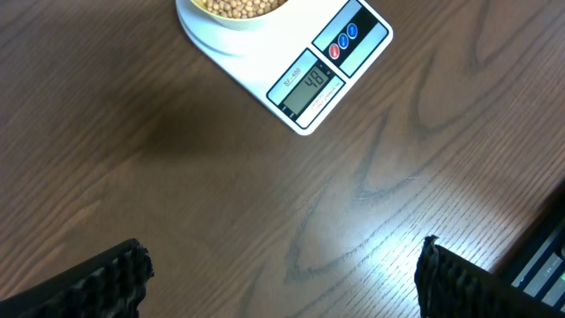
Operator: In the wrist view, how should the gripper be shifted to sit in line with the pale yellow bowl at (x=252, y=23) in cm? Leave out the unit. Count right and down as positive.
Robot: -2.8, -6.9
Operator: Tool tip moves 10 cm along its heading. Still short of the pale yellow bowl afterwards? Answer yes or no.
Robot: Yes
